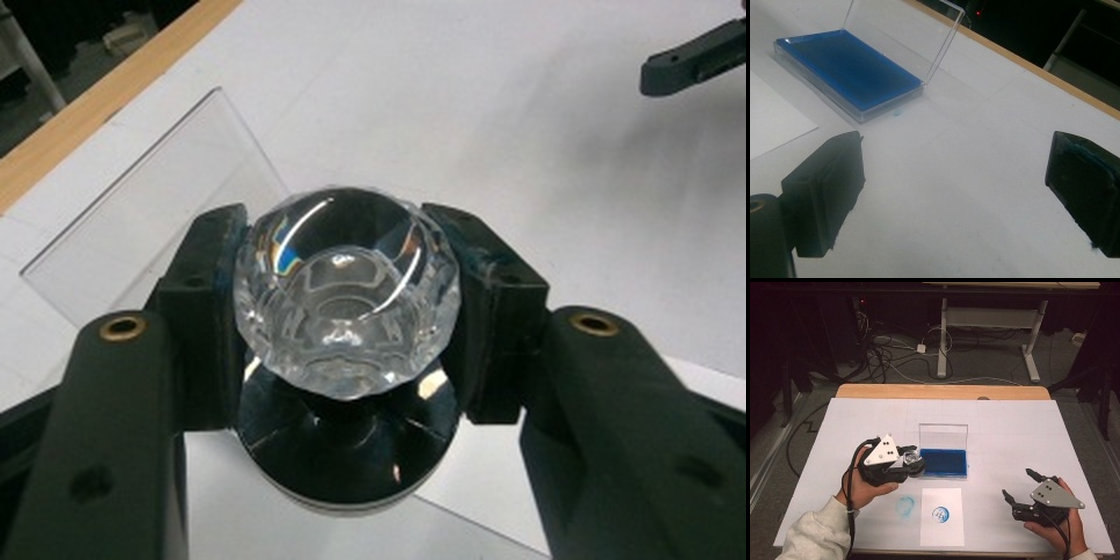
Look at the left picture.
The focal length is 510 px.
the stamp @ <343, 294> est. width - 1.3 inches.
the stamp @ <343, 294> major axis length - 2.5 inches.
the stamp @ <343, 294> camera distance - 3.7 inches.
